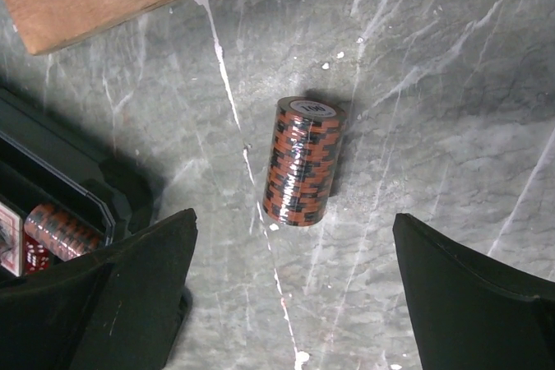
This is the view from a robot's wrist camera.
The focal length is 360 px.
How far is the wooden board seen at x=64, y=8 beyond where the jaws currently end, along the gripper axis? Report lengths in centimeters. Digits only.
16.3
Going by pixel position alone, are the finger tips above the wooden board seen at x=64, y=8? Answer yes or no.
no
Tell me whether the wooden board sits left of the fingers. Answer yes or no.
yes
